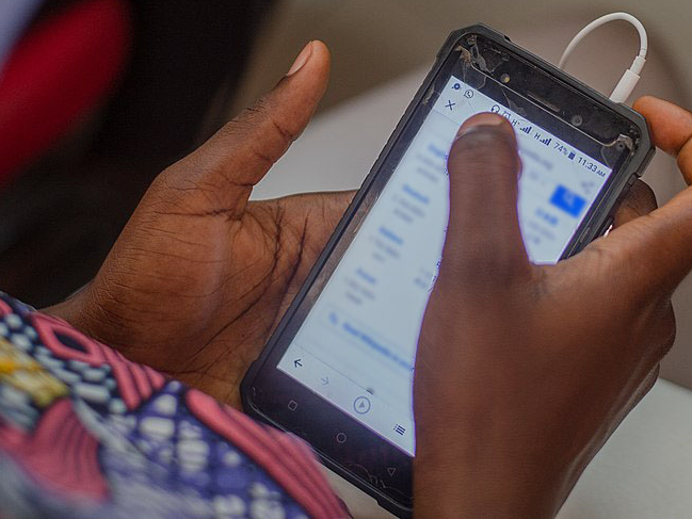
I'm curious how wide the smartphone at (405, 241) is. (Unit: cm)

6.3 centimeters

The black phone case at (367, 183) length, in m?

It's about 0.140 meters long.

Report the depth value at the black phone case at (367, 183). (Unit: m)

0.523 meters.

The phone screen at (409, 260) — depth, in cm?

Roughly 51.0 centimeters from the viewpoint.

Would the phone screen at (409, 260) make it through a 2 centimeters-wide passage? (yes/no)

no

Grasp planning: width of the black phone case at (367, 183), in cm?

Probably around 6.6 centimeters.

